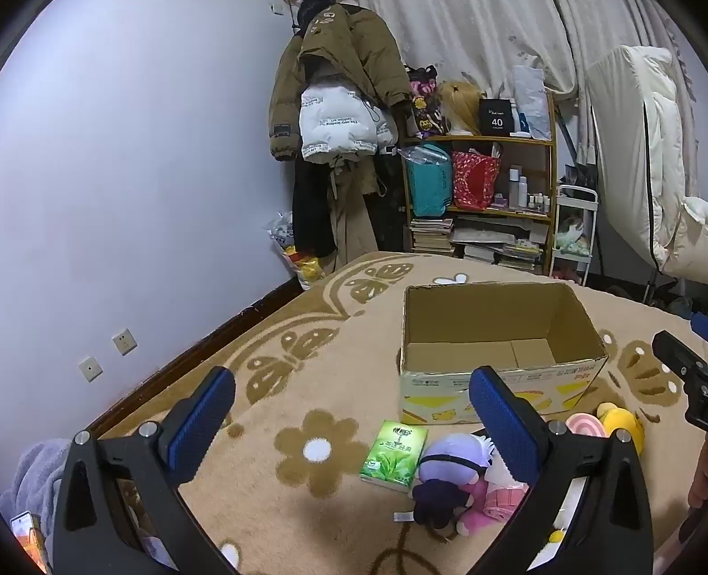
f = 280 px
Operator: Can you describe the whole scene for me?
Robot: A dark gripper with blue pads reaches over a tan flowered blanket that holds a cardboard box, a green pack and a cluster of plush toys. Behind it, coats hang in the corner beside a shelf crowded with bags, bottles and papers. Pale curtains hang at the back, and a plain wall with two outlet plates is on the left.
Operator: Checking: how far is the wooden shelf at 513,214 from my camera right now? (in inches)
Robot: 40.1 inches
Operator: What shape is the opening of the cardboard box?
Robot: The opening of the box is rectangular.
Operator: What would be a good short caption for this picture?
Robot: Gripper over toys on a bed
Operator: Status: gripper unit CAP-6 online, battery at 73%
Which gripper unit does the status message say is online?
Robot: CAP-6
